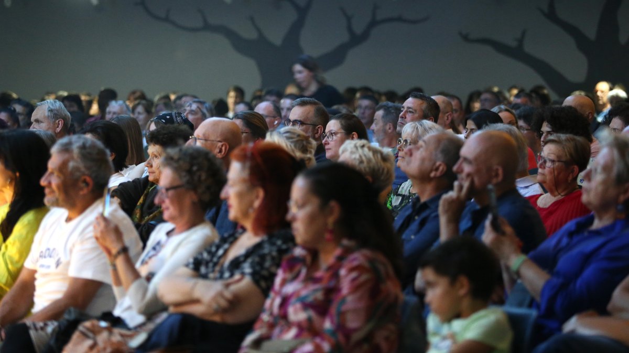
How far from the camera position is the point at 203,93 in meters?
27.6

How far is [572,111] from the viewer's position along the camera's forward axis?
9336 mm

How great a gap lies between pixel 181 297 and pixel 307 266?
55cm

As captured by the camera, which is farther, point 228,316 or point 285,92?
point 285,92

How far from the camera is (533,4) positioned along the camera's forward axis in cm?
2569

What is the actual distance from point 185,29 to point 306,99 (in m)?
17.0

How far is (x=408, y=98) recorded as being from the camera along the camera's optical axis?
1146 centimetres

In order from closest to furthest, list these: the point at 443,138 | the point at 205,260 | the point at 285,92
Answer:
the point at 205,260 → the point at 443,138 → the point at 285,92

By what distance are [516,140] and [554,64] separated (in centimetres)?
1783

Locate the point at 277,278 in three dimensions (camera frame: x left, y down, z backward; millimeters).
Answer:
(105, 291, -4559)

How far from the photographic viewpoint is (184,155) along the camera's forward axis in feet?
18.7

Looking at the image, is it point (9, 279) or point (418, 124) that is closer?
point (9, 279)

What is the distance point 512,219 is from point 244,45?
21730mm

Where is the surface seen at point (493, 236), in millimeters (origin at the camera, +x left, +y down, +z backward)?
(-575, 194, -5148)

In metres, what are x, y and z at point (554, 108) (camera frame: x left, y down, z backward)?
(-1.40, -0.40, -9.37)

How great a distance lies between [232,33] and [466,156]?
21354 millimetres

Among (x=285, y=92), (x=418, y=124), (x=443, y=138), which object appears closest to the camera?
(x=443, y=138)

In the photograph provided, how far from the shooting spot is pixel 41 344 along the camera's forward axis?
5.78 meters

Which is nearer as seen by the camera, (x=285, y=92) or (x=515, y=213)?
(x=515, y=213)

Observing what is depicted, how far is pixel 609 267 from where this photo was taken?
4949 millimetres

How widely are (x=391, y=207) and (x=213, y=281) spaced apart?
376 centimetres

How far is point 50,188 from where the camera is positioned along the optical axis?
6254mm

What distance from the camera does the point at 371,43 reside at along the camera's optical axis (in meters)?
26.7
